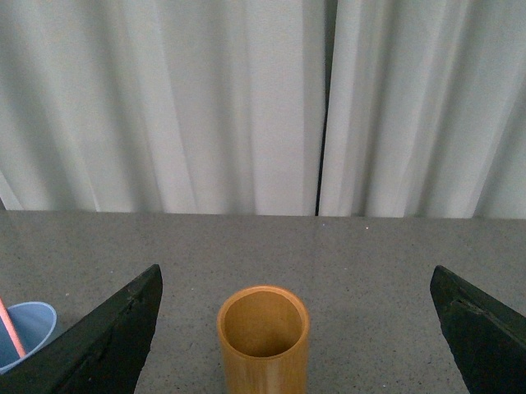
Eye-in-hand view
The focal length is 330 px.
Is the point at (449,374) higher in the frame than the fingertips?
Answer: no
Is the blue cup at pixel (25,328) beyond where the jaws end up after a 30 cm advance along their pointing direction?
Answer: no
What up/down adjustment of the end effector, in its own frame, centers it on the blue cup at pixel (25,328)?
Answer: down: 21.2 cm
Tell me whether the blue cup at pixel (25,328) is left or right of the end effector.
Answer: left
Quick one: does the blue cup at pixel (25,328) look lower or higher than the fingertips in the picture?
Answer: lower
